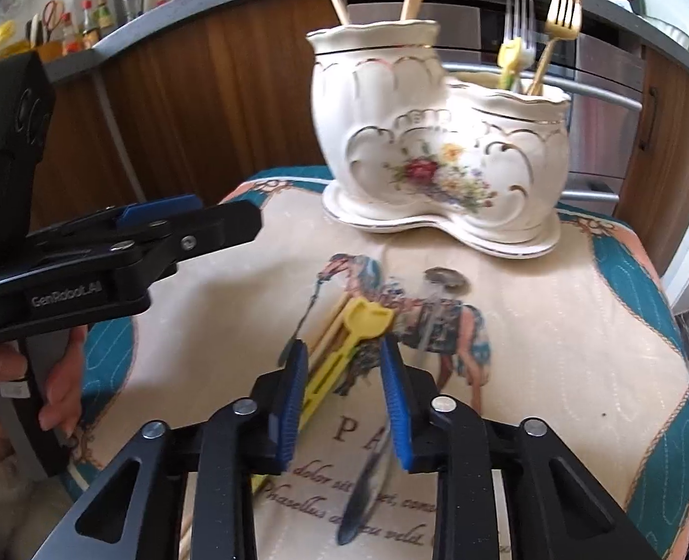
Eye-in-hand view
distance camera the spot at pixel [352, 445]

0.127m or so.

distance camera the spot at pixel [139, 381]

0.159m or so.

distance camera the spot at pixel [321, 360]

0.161m or so.

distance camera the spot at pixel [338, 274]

0.209m or so.

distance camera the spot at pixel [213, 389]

0.155m or so.

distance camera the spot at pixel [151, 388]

0.156m or so.

